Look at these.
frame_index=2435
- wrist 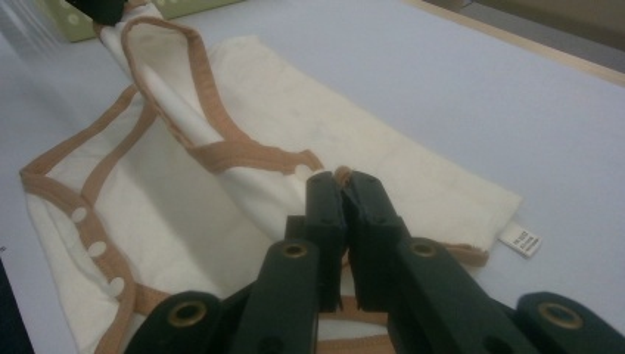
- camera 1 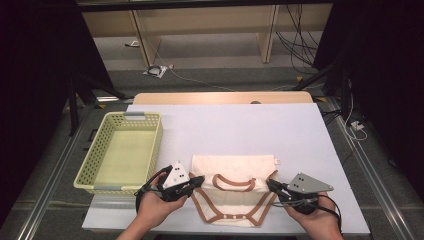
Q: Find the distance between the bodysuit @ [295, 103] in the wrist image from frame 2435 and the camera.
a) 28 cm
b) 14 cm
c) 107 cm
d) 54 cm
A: a
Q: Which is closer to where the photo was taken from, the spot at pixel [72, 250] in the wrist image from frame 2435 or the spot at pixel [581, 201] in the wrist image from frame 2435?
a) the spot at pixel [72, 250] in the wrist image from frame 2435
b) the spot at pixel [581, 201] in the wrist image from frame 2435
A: a
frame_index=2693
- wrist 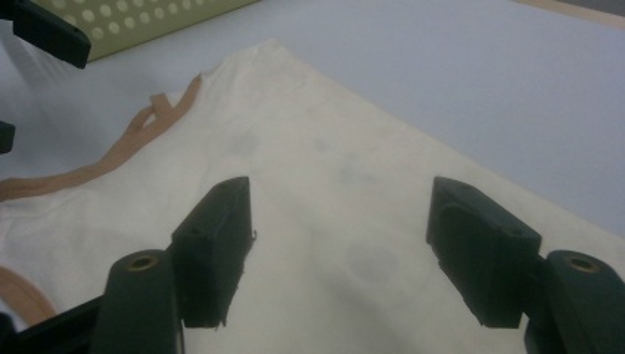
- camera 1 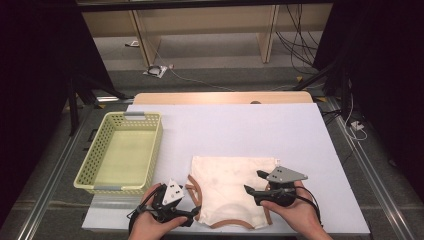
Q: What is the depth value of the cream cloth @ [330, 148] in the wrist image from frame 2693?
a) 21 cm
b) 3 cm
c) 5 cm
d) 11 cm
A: a
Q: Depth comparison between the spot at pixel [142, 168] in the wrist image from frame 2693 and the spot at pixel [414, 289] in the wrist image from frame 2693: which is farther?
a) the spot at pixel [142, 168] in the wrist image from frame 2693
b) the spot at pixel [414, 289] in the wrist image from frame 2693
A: a
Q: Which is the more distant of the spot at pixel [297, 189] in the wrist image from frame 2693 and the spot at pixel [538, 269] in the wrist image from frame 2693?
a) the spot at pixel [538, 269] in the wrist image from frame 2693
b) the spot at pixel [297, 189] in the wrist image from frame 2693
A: b
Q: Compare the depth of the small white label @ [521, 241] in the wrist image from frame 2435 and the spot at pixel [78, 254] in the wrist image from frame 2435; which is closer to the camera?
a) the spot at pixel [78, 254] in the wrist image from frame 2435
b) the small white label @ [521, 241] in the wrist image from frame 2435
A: a
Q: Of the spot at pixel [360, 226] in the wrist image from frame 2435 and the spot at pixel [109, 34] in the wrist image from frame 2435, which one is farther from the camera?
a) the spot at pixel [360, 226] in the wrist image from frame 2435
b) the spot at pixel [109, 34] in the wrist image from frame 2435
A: b
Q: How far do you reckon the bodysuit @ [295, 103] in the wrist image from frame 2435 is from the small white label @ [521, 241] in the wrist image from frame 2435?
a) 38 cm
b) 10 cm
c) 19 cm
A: c
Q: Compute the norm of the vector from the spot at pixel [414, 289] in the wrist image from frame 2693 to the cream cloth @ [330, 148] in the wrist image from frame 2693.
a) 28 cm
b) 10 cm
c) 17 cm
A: b
